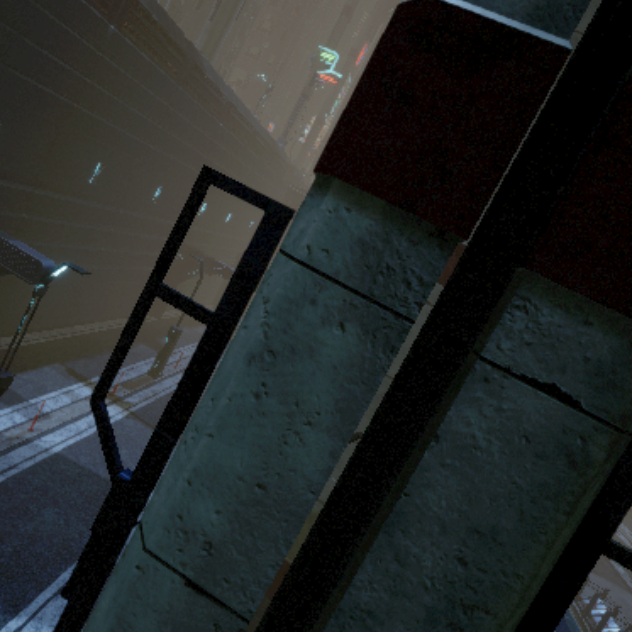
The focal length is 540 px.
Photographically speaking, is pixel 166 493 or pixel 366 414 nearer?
pixel 166 493

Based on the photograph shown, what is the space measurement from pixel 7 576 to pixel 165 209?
2001cm

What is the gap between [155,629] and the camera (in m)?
3.41

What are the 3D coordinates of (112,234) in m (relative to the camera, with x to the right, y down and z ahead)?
(-9.20, -3.67, 23.27)

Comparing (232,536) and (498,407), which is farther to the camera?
(232,536)

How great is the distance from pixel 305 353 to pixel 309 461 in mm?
621

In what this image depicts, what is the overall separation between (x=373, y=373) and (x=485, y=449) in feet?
2.28

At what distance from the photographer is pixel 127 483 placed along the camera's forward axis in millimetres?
3695

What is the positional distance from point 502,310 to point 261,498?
5.68ft

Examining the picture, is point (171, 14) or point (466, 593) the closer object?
point (466, 593)

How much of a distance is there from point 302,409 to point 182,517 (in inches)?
40.0

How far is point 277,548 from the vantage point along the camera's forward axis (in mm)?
3269

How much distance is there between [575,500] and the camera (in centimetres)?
304

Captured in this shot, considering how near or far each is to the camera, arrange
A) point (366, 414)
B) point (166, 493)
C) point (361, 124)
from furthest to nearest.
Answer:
point (366, 414) → point (166, 493) → point (361, 124)

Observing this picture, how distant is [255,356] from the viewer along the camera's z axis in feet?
10.5

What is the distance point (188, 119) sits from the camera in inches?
976

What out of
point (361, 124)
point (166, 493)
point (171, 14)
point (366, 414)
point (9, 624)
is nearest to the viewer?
point (361, 124)

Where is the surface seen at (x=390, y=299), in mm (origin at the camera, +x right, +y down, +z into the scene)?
(396, -105, 3078)

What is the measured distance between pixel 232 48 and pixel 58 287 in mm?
33562

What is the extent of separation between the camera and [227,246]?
4027 cm

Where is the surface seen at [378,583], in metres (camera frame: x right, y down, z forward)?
(0.32, 1.47, 3.21)

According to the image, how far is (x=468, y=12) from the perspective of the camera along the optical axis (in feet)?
9.44

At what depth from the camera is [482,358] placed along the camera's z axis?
120 inches
